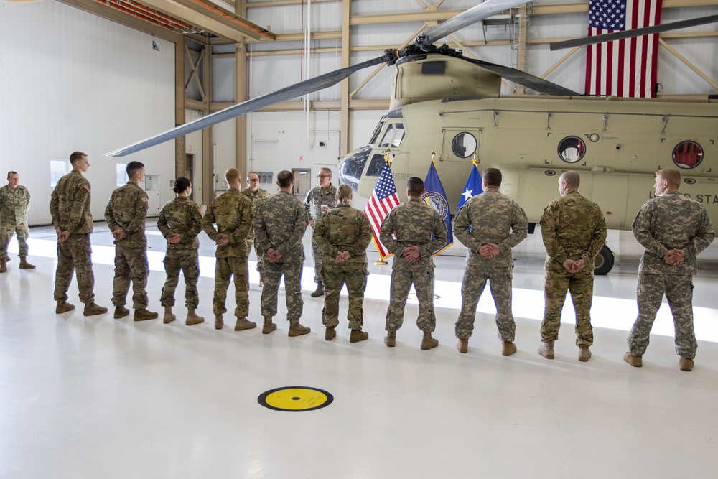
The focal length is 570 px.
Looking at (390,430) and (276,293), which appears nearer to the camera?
(390,430)

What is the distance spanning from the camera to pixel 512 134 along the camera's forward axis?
388 inches

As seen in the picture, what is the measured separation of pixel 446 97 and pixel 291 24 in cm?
1319

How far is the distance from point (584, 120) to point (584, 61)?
33.4ft

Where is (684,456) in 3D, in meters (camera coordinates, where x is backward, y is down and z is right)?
(-3.45, 1.32, 1.99)

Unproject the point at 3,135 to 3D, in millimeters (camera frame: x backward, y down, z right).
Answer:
(-15414, -2837, -9695)

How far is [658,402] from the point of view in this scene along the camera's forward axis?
170 inches

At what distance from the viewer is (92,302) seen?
6.62 metres

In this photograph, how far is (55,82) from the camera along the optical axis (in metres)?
17.0

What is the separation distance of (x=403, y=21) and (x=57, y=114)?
1161 cm

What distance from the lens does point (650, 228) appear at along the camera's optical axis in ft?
16.5

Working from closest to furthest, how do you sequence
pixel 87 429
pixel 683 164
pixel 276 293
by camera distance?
pixel 87 429 → pixel 276 293 → pixel 683 164

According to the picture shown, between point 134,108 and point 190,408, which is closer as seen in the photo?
point 190,408

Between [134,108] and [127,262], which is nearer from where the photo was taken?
[127,262]

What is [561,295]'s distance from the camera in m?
5.20

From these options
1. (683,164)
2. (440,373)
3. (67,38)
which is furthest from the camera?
(67,38)

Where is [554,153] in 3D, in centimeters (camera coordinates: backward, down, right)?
(-972, -148, 336)

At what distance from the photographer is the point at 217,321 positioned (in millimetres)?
6164

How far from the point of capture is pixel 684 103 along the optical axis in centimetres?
946

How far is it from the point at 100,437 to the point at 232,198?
10.0 feet

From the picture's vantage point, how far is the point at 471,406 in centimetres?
418

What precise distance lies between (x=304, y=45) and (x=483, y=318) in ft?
56.2

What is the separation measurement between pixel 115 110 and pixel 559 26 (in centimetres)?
1510
